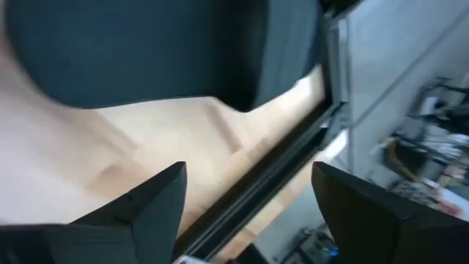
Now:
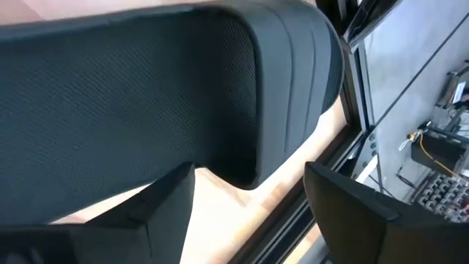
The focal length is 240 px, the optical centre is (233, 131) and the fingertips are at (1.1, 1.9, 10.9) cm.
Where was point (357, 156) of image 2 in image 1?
[329, 127]
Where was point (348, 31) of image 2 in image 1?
[329, 13]
